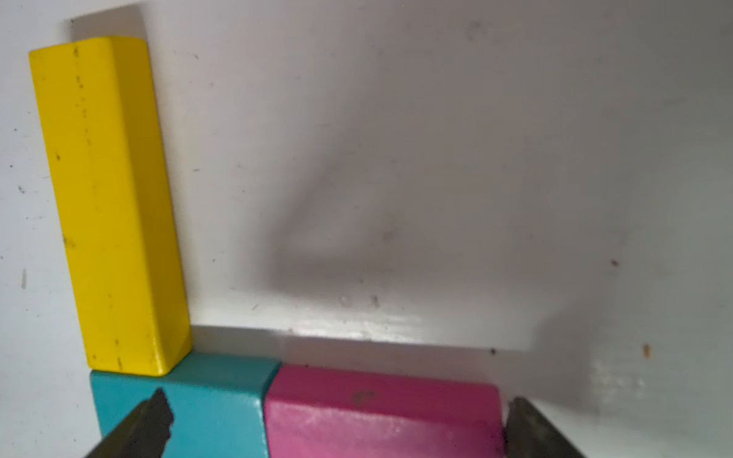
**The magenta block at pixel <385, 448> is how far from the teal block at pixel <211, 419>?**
50 millimeters

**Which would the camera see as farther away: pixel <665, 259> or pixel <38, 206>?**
pixel <38, 206>

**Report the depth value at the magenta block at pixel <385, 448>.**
110 millimeters

